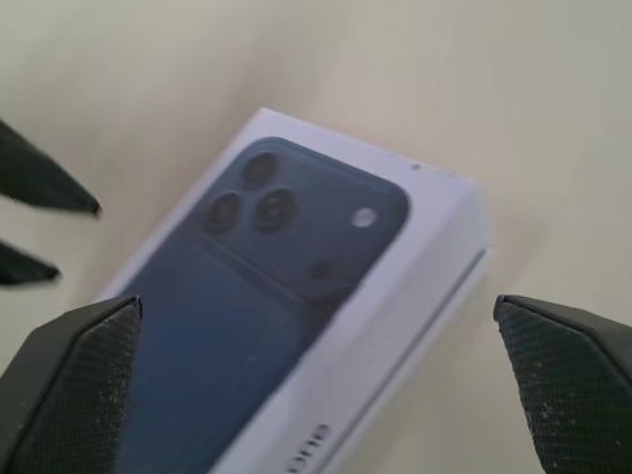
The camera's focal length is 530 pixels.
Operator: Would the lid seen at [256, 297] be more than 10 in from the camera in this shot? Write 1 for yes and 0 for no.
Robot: 0
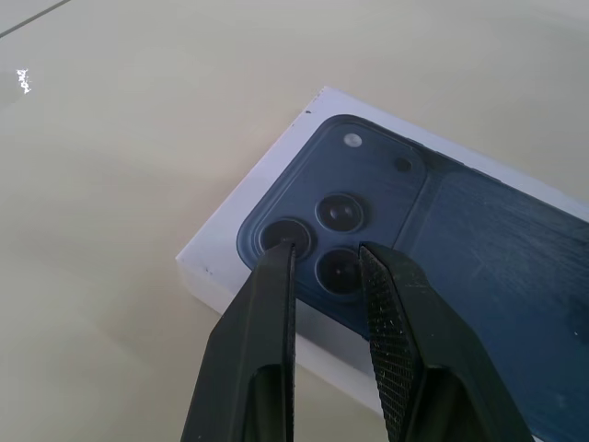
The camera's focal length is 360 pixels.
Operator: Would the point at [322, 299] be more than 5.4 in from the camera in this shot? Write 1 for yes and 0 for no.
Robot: 0
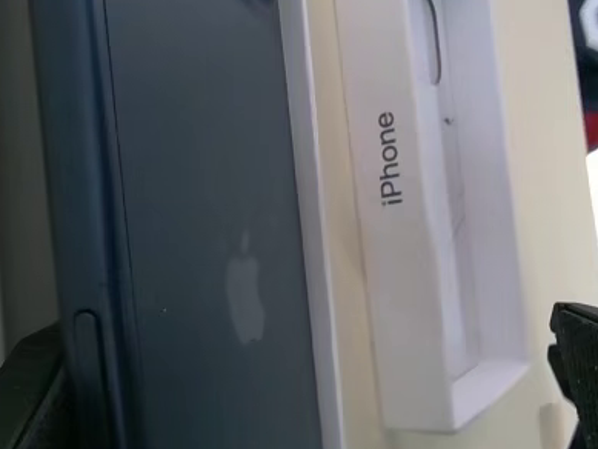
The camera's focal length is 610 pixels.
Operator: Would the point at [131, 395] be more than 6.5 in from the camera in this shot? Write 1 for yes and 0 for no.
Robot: 0
